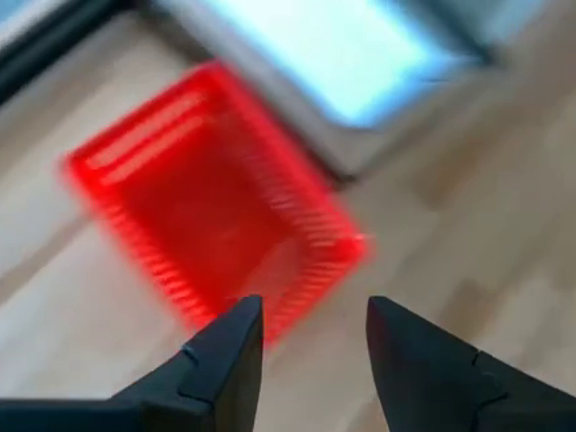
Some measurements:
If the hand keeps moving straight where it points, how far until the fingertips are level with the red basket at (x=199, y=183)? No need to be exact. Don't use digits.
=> twenty centimetres
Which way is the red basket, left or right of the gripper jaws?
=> left
